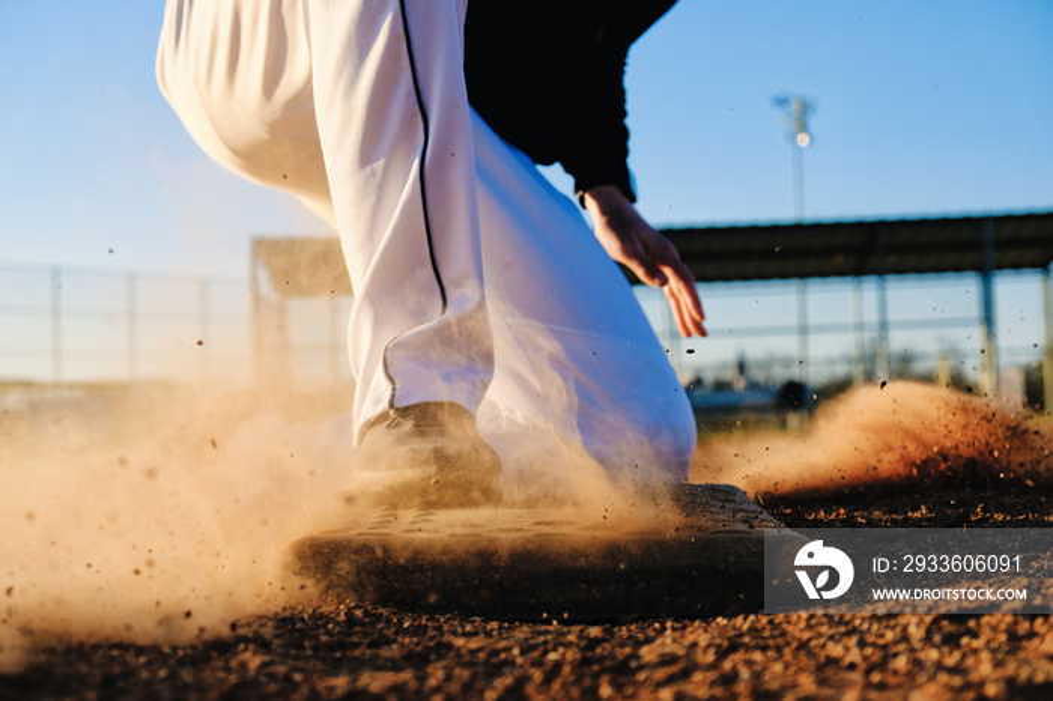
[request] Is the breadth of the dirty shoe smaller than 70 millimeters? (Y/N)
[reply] N
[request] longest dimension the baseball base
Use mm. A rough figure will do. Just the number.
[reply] 367
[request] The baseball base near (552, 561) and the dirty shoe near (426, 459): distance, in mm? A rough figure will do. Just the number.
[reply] 142
